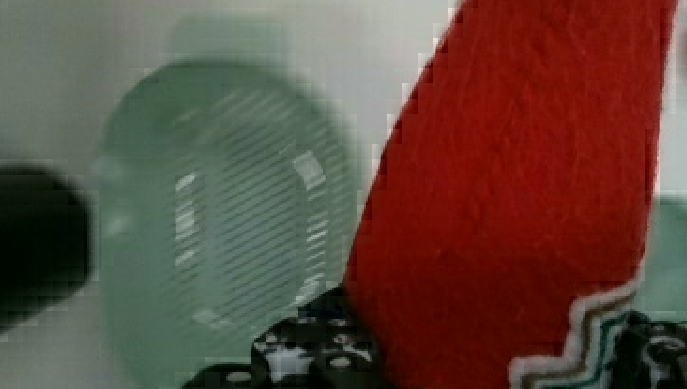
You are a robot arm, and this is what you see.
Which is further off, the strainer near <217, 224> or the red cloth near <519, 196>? the strainer
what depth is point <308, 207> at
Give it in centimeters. 41.6cm
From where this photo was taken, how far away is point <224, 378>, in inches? 4.1in
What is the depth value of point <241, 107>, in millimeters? 425mm
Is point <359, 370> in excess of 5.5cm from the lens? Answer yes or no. yes
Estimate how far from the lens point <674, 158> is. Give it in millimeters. 404mm
